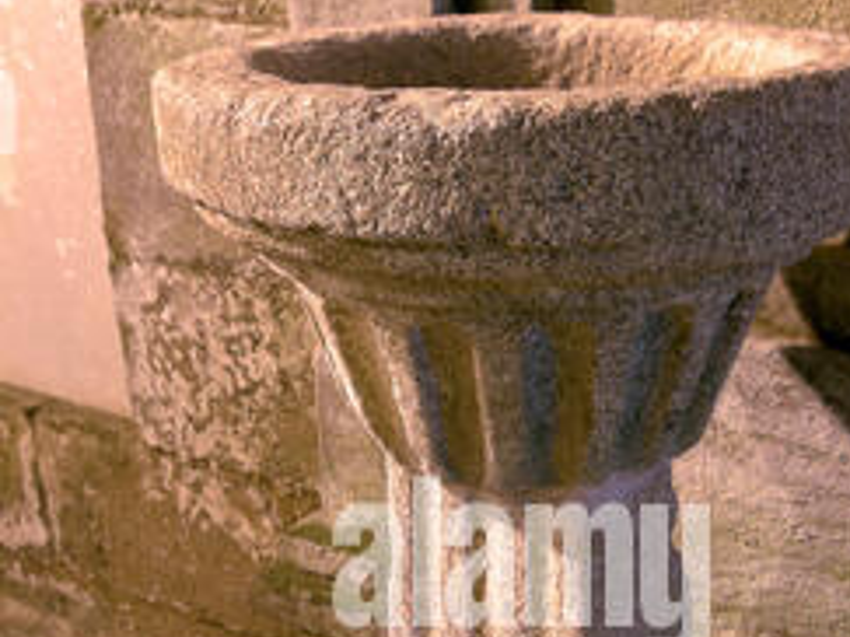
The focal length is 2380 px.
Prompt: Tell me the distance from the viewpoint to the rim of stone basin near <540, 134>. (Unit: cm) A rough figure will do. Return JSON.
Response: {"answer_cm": 152}

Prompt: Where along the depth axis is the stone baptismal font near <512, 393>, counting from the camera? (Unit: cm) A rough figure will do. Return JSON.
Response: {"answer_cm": 169}

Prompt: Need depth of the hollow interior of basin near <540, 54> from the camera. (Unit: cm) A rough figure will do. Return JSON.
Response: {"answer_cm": 198}

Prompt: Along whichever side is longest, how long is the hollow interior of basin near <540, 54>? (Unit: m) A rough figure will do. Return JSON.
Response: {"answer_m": 0.47}

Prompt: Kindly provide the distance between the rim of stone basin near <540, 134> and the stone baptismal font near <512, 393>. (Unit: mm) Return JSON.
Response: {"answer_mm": 229}

